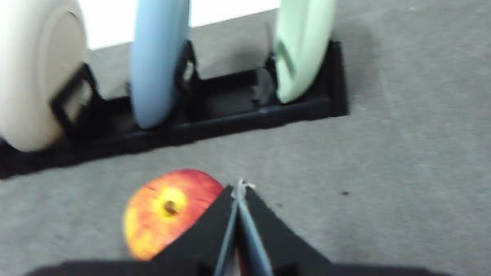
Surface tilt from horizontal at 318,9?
83 deg
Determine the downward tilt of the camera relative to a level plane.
35 deg
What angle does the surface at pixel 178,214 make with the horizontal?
12 deg
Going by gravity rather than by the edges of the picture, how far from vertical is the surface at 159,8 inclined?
5 deg
